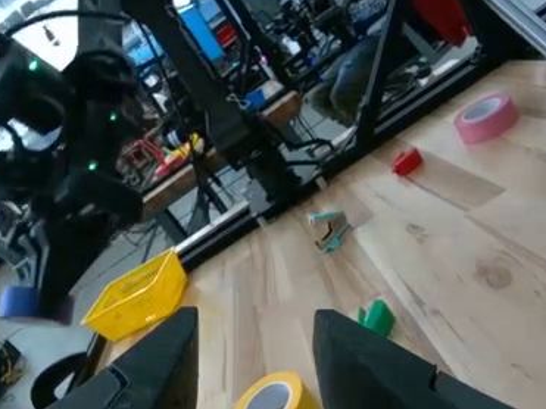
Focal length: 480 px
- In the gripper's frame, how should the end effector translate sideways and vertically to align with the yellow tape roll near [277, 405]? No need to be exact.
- Right: 0.03 m, down: 0.17 m
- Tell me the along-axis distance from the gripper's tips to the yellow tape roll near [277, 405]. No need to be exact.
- 0.20 m
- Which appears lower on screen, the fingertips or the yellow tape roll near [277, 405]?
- The yellow tape roll near [277, 405]
